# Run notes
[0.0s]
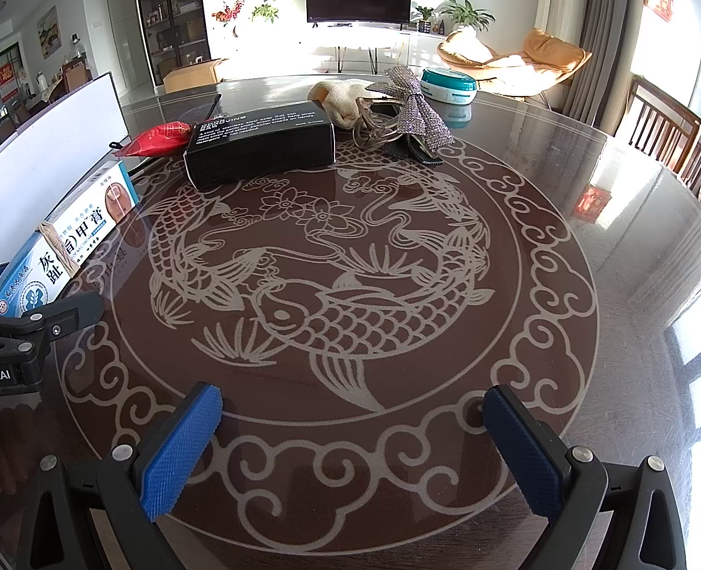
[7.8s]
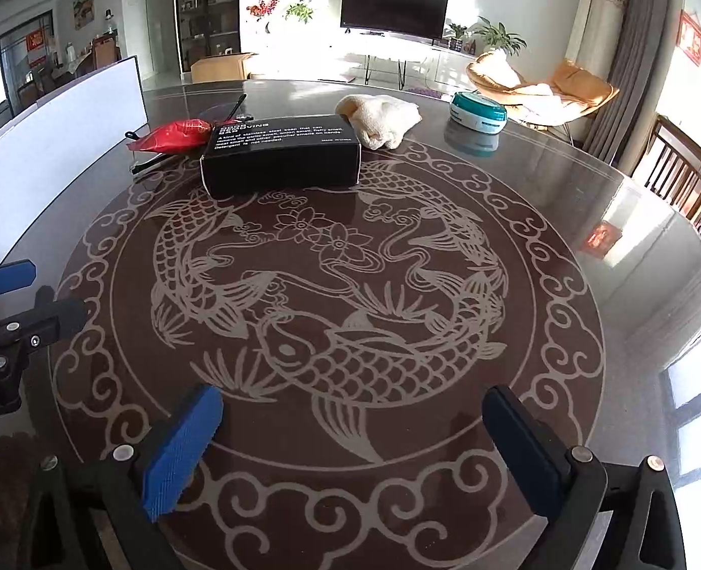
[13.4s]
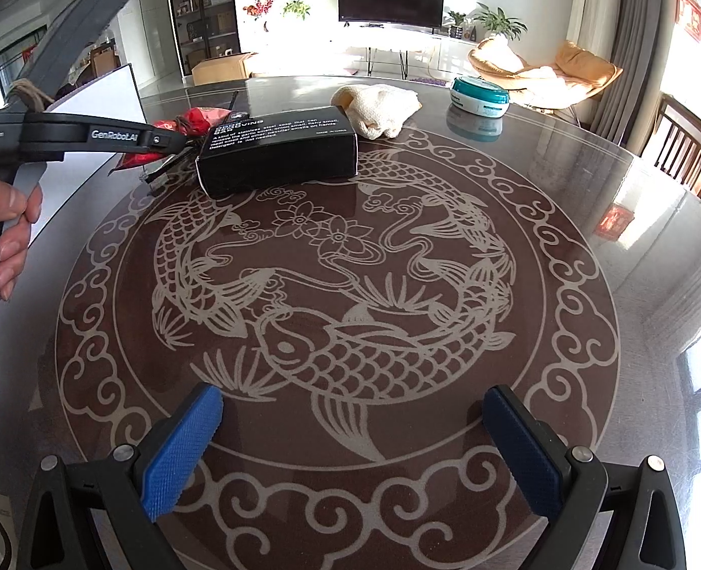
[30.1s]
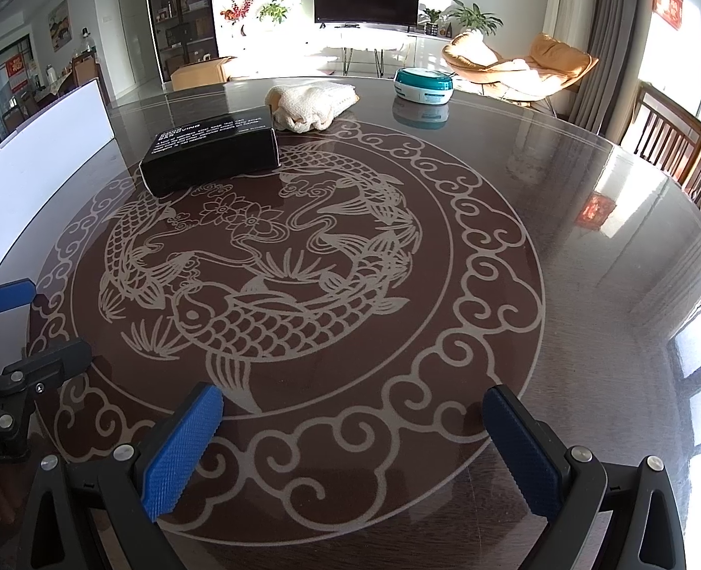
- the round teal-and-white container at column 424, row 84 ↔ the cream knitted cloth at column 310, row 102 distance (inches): 6.3
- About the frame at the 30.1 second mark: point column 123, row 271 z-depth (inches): 6.0
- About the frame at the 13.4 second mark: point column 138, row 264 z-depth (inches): 6.2
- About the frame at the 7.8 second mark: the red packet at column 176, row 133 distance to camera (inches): 7.2
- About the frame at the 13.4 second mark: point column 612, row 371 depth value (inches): 4.4
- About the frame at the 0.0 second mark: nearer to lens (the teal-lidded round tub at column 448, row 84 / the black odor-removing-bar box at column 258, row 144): black odor-removing-bar box
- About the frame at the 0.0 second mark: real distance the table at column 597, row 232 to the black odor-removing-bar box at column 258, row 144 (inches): 10.0
